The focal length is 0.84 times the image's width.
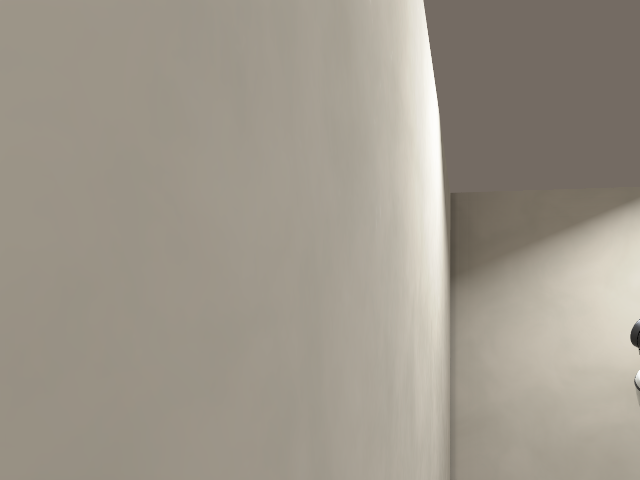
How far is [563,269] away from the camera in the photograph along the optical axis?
303.8 cm

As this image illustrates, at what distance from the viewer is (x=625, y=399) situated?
2.799 m

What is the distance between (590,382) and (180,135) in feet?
10.125

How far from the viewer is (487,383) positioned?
2.996m

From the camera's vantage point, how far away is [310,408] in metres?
0.504

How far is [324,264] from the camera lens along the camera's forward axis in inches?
21.85

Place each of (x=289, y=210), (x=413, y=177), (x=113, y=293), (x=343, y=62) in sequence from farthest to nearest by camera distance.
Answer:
(x=413, y=177)
(x=343, y=62)
(x=289, y=210)
(x=113, y=293)

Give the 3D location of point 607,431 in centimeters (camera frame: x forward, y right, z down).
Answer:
(278.4, 147.4, 98.2)

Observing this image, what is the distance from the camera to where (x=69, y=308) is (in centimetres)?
20.7

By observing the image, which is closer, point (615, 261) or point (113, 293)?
point (113, 293)

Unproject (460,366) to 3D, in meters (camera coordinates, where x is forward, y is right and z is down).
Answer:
(3.056, 0.790, 0.712)

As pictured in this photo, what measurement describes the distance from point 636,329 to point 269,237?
1.899 meters

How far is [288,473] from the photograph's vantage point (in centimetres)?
44.4

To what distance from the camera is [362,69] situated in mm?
753

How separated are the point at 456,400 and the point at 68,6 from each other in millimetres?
3095

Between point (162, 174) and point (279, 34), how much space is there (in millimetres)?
215

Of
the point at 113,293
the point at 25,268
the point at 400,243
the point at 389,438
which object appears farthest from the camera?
the point at 400,243

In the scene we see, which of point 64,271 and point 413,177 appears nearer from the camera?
point 64,271

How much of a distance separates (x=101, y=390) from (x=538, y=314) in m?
3.099

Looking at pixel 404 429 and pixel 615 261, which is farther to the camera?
pixel 615 261

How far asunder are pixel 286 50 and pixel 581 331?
2945 mm

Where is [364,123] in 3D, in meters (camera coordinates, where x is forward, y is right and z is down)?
(0.763, 0.062, -0.164)

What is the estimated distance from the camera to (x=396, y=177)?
106.6 cm
